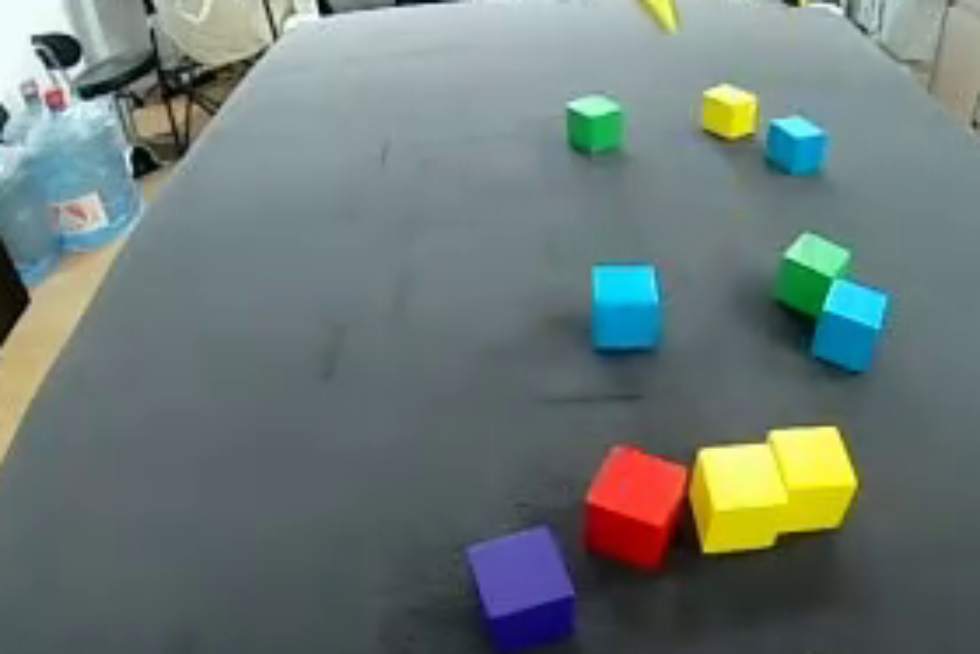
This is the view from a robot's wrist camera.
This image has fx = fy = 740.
Prompt: Estimate depth: the purple cube seen at x=523, y=575. Roughly is fine. Use a full sentence.
Response: The purple cube seen at x=523, y=575 appears at a camera distance of 10in.

Prompt: Is the red cube seen at x=638, y=487 small enough across to fit a 0.7in opening?
Response: no

